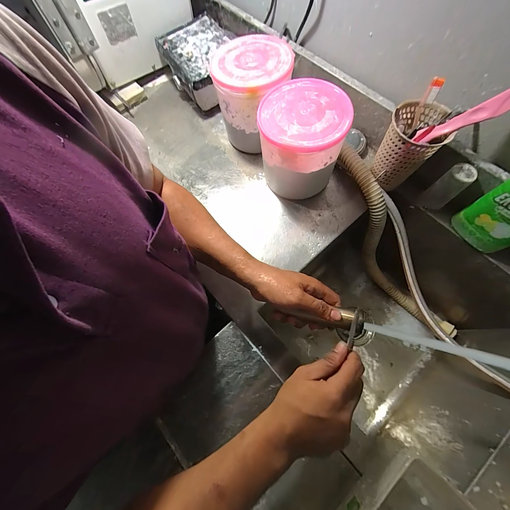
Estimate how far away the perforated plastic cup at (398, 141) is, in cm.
44.2
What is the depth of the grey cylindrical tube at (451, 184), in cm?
44.7
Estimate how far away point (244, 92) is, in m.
0.445
